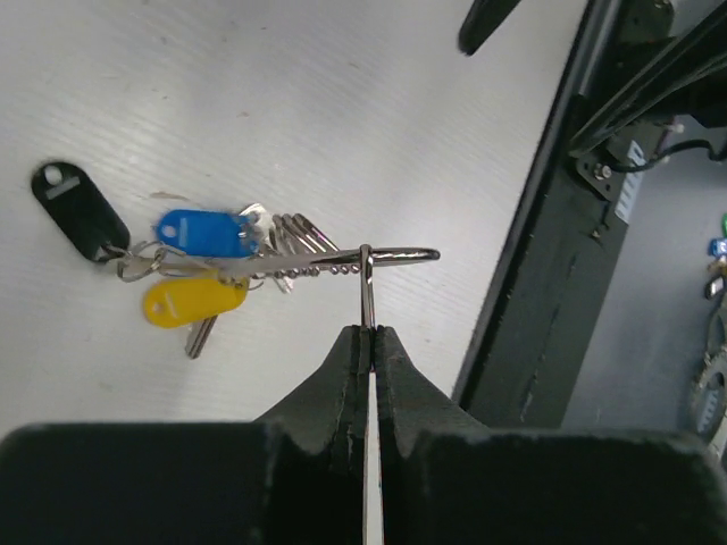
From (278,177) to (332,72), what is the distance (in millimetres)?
68

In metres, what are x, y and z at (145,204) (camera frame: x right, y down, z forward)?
(-0.102, -0.032, 0.235)

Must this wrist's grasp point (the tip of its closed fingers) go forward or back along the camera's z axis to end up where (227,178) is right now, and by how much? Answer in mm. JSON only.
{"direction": "forward", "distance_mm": 105}

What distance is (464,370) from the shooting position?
1.239 ft

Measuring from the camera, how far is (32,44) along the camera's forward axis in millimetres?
204

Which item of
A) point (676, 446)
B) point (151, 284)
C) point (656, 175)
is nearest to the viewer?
point (676, 446)

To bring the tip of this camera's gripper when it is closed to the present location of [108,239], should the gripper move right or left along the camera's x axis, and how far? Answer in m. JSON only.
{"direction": "left", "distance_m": 0.118}

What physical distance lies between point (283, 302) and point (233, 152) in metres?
0.085

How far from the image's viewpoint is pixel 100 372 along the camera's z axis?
0.234 metres

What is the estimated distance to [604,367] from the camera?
48.4 cm

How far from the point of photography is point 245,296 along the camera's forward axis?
10.53 inches

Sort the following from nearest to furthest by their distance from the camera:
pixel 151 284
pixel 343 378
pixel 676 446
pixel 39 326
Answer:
pixel 676 446 < pixel 343 378 < pixel 39 326 < pixel 151 284

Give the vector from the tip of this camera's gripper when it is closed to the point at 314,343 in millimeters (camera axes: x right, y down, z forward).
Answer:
(-33, 23, 146)

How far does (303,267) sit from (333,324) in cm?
15.0

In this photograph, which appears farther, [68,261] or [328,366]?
[68,261]

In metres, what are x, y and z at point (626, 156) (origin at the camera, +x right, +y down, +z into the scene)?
(0.237, -0.105, 0.435)

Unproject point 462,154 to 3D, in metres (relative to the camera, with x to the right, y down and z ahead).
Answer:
(0.069, -0.081, 0.340)

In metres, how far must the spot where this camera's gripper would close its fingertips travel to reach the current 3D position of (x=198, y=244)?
0.133

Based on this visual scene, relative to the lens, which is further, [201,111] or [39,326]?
[201,111]

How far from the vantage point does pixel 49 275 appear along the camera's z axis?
218 mm

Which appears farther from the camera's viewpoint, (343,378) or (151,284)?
(151,284)

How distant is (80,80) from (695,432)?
75.9 centimetres

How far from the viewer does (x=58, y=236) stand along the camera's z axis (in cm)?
21.8

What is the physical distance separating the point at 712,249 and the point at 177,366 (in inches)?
24.68

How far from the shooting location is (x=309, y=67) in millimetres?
270

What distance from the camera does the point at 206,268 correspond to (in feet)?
0.814

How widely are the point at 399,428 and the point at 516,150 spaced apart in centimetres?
33.6
